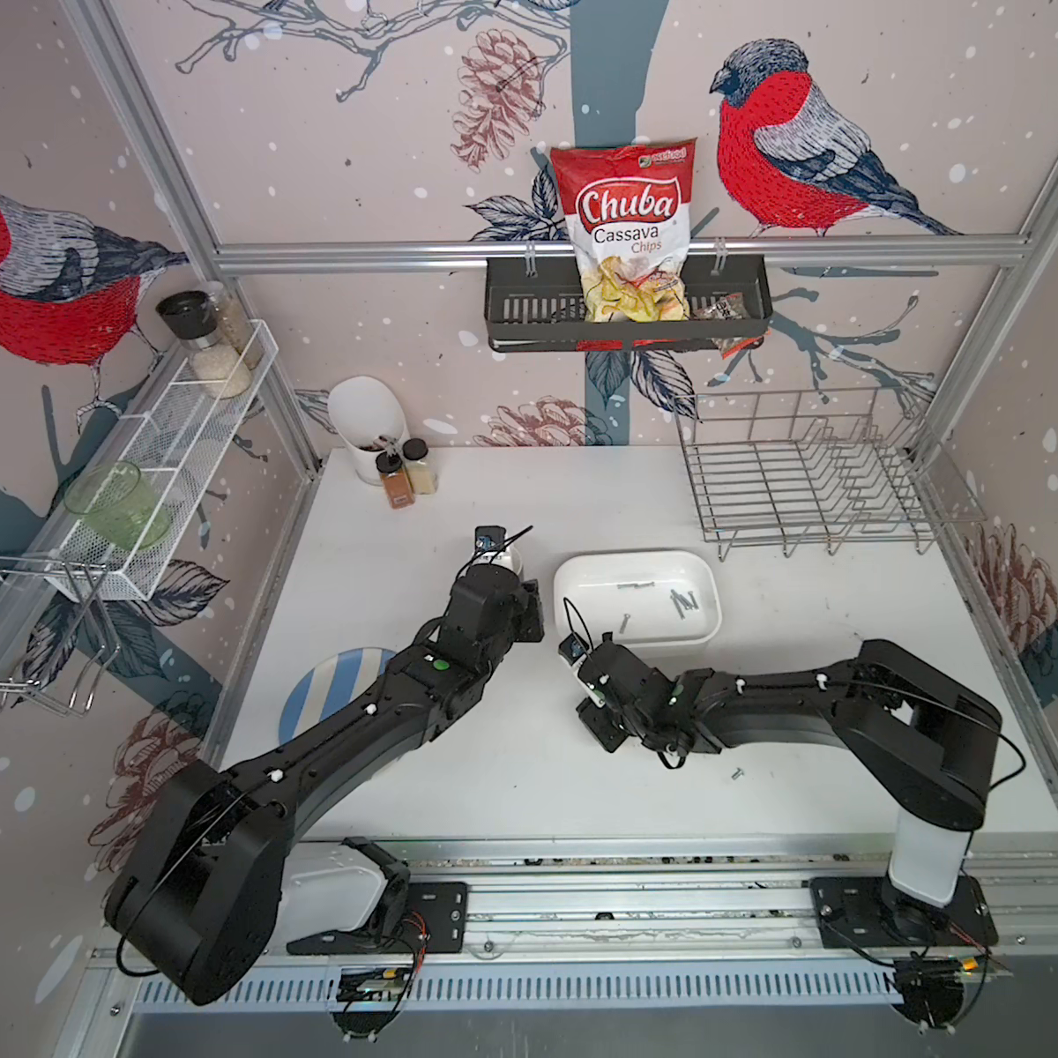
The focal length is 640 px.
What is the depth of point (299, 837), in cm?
45.5
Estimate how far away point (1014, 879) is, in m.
0.79
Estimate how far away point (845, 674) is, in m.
0.53
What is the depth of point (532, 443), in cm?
126.8
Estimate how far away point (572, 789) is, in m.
0.85
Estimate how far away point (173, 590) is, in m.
0.90
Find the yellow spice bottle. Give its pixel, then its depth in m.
(415, 448), 1.125 m
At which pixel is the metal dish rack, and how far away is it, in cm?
(834, 469), 112.6 cm
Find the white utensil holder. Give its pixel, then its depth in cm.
(366, 411), 113.9 cm
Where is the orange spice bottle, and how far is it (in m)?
(398, 482), 1.123 m
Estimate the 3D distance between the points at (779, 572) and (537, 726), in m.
0.47
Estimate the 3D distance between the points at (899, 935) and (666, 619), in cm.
47.6
